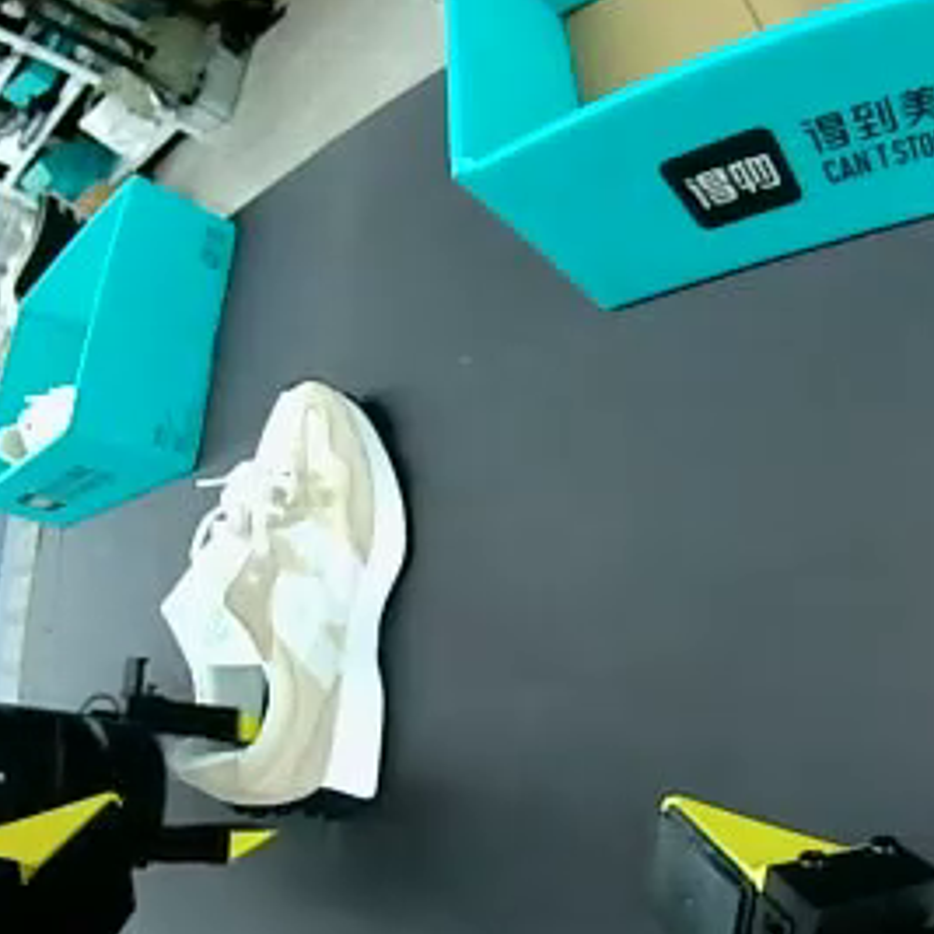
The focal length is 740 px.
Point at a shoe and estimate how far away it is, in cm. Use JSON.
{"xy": [271, 610], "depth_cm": 41.7}
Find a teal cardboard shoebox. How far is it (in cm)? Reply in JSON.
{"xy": [792, 57], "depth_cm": 20.5}
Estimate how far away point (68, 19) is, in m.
2.326
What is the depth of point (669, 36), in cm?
39.1
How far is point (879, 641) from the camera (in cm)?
26.4
